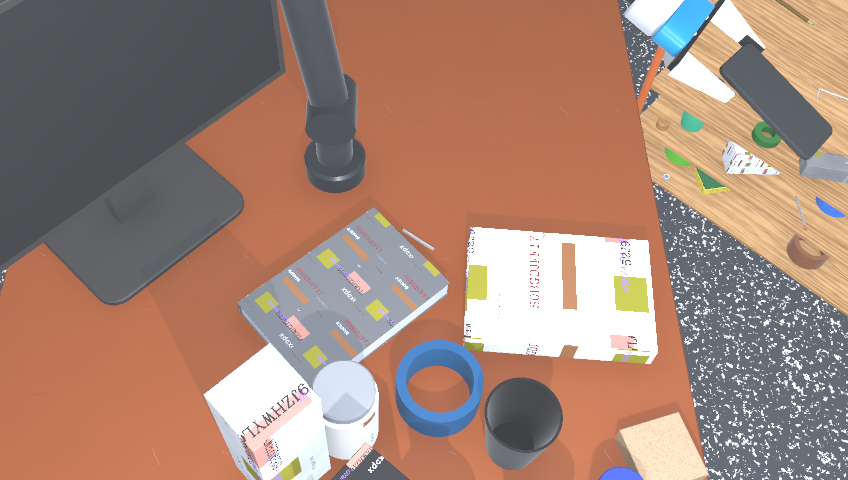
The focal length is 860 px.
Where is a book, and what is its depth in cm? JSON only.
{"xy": [344, 296], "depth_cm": 102.6}
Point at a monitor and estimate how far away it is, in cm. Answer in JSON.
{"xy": [118, 121], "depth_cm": 95.3}
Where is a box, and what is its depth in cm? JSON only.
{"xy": [271, 420], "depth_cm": 75.1}
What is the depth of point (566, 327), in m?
1.012
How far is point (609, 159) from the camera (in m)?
1.188
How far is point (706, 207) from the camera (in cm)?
226.2
